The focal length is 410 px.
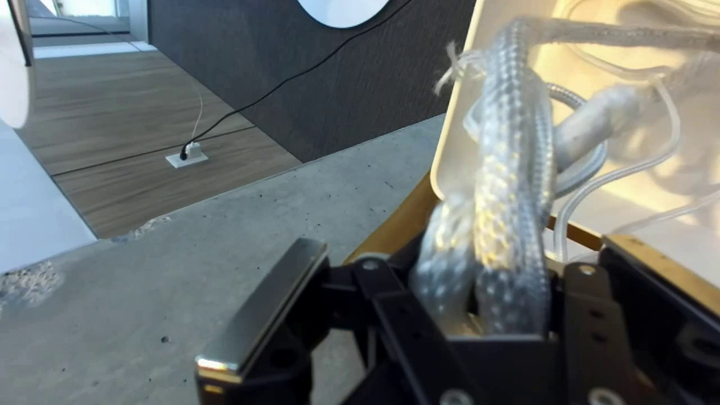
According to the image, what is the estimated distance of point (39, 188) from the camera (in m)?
1.389

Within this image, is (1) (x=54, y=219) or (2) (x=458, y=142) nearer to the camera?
(2) (x=458, y=142)

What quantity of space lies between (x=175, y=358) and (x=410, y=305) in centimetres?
42.7

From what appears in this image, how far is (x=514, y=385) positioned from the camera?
0.268ft

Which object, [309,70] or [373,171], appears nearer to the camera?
[373,171]

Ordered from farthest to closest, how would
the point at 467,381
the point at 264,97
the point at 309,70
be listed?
the point at 264,97, the point at 309,70, the point at 467,381

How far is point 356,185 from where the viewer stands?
2.533ft

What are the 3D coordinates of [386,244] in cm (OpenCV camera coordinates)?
(2.7, 4.3, 42.1)

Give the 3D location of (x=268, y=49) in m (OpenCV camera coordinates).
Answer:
(-0.402, -0.670, 1.813)

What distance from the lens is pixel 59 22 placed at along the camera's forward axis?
2.253 meters

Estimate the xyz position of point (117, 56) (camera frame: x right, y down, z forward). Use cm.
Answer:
(-130.4, -78.7, 222.8)

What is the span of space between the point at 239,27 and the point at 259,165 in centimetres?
66.3

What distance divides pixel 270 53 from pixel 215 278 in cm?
149.4

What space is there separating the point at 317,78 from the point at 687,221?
57.69 inches

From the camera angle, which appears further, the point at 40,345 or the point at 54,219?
the point at 54,219

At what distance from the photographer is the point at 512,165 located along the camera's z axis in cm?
13.7

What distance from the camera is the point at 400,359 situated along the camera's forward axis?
81mm

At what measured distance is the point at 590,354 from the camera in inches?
3.14

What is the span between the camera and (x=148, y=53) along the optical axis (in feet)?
7.703

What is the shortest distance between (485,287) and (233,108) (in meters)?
2.160

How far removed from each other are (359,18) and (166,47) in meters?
1.465

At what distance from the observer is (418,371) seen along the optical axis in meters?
0.076

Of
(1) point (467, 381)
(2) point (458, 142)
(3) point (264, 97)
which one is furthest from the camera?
(3) point (264, 97)
